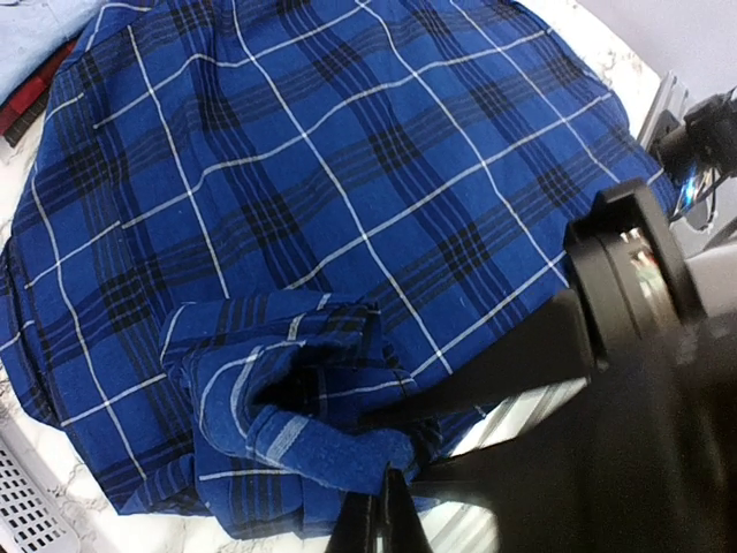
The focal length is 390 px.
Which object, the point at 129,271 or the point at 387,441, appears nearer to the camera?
the point at 387,441

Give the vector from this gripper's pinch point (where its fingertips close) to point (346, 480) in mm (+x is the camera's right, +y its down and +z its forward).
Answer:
(-8, -6, -9)

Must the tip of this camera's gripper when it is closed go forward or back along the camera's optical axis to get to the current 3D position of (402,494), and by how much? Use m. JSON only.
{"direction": "back", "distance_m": 0.017}

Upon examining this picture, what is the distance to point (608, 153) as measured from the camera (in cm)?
33.9

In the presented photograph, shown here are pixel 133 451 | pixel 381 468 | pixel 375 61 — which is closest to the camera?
pixel 381 468

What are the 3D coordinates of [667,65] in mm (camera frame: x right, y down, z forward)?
(465, -349, 430)

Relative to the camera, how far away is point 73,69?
0.23 meters

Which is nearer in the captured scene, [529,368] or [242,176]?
[529,368]

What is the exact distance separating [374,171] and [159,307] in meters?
0.20

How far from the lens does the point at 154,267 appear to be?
258 mm

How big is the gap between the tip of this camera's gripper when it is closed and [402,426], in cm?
2.3

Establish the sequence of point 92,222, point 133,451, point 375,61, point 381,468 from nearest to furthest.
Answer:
1. point 381,468
2. point 133,451
3. point 92,222
4. point 375,61

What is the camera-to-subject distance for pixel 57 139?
233 millimetres

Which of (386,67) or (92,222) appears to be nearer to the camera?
(92,222)

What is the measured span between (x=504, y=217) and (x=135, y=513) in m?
0.37

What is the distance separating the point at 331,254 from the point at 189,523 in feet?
0.79

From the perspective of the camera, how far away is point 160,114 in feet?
0.90

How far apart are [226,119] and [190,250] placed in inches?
4.56

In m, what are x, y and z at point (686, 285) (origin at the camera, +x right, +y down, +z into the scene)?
(0.076, 0.000, 0.074)

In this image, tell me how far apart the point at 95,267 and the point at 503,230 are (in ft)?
1.10

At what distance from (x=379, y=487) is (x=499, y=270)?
9.96 inches

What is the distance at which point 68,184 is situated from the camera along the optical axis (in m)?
0.25

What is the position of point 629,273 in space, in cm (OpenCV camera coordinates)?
(5.9, -0.2, 7.7)

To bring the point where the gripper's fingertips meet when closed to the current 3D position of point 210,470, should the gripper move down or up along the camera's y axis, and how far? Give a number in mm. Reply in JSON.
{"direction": "down", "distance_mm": 67}

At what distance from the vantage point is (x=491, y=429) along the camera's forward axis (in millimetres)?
292

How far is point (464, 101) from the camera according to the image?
328mm

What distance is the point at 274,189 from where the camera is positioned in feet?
0.95
